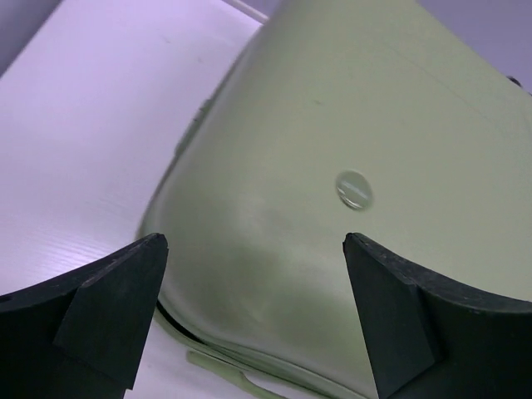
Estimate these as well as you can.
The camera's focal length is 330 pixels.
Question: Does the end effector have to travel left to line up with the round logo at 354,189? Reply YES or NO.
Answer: NO

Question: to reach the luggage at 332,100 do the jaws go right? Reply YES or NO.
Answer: YES

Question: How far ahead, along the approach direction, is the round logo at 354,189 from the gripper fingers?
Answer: ~0.073 m

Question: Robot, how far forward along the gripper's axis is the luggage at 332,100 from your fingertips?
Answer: ~0.138 m

